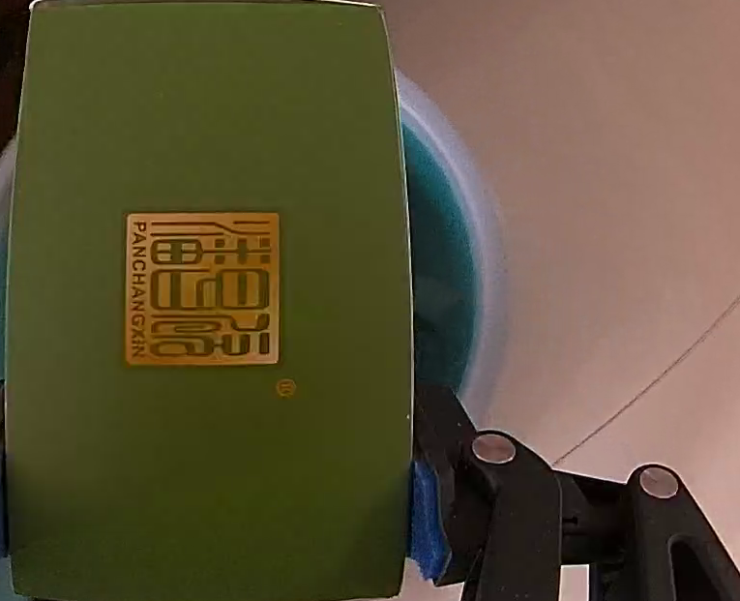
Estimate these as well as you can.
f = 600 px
**Question:** Estimate the camera's range to the surface at (x=404, y=279). I need it in centimeters. Answer in JSON.
**Answer:** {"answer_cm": 9.1}

**Question:** Estimate the distance between the camera and the surface at (x=11, y=406). I need it in centimeters. Answer in JSON.
**Answer:** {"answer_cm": 7.2}

**Question:** How far is the surface at (x=334, y=387) from me, looking through this camera, in centimeters? Answer in JSON.
**Answer:** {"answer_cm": 8.7}

**Question:** is the surface at (x=213, y=232) closer than 10cm to the camera
Answer in JSON.
**Answer:** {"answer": true}

**Question:** The surface at (x=360, y=479) — depth, in centimeters? Answer in JSON.
**Answer:** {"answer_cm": 8.7}

**Question:** Could you estimate how far the surface at (x=162, y=452) is from the camera, in centimeters? Answer in JSON.
**Answer:** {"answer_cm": 7.9}

